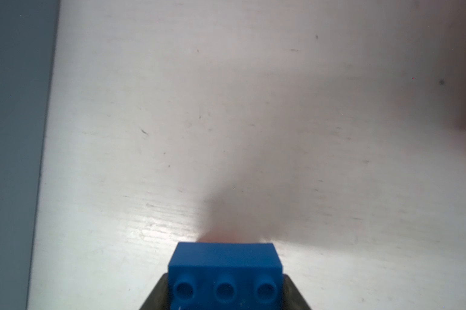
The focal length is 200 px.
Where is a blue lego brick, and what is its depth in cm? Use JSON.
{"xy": [225, 279], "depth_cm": 7.6}
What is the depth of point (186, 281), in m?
0.080
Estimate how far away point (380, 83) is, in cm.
10.0
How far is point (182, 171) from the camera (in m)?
0.113
